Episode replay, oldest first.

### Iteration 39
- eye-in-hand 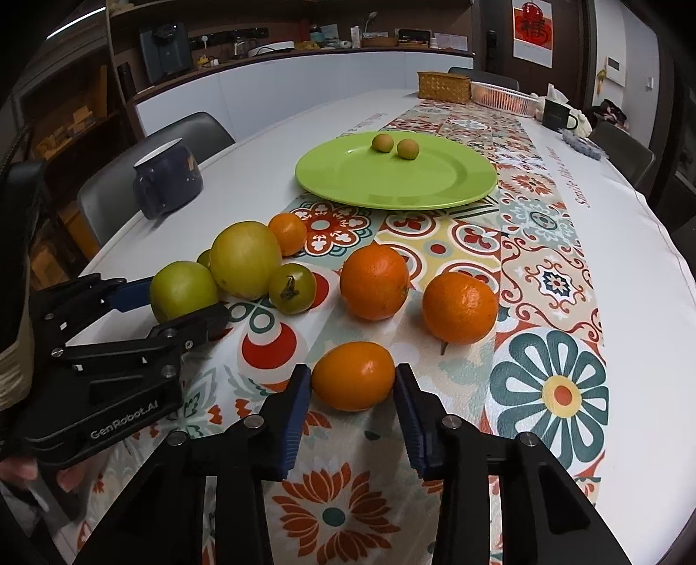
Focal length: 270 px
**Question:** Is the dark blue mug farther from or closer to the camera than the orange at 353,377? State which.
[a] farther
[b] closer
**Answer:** a

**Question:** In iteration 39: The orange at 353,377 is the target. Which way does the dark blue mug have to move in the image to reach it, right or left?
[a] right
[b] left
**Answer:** a

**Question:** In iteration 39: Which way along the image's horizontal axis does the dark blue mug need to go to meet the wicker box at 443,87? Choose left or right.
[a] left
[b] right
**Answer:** b


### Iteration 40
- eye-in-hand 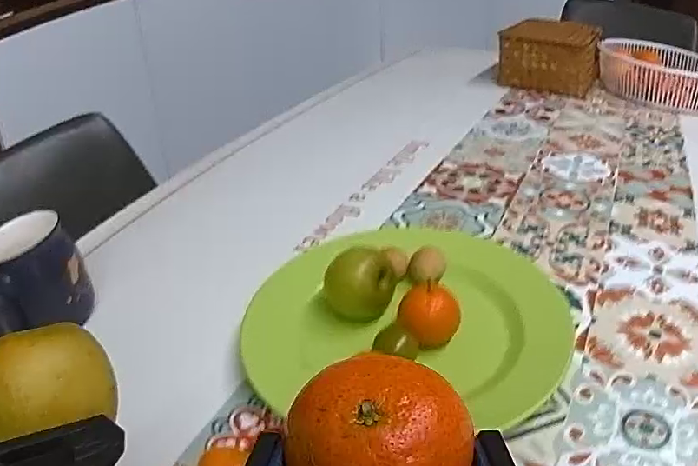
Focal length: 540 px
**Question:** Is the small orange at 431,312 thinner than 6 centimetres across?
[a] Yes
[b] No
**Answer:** a


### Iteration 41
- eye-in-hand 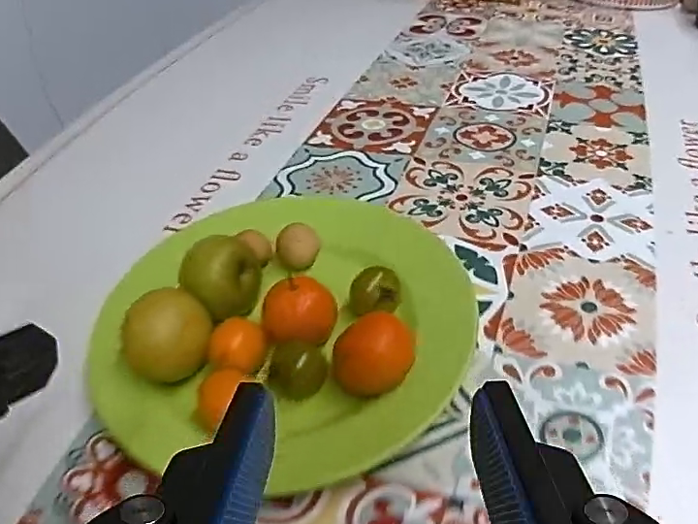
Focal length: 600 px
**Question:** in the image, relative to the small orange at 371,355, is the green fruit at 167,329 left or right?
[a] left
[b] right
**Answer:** a

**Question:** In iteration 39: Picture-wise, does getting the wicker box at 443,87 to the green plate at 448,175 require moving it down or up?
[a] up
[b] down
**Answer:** b

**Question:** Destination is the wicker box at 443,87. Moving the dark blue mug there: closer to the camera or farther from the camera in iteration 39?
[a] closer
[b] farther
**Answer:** b

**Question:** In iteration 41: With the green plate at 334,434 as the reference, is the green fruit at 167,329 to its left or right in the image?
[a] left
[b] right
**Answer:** a

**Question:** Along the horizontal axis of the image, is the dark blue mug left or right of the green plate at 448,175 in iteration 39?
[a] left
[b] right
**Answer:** a

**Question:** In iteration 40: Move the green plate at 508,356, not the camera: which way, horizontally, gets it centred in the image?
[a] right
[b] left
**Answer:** b

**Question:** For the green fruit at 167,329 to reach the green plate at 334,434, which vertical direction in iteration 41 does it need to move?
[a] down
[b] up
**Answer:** a

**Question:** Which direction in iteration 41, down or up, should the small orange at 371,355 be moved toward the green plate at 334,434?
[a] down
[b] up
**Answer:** a

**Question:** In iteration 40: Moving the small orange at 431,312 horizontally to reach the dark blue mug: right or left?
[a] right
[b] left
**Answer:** b

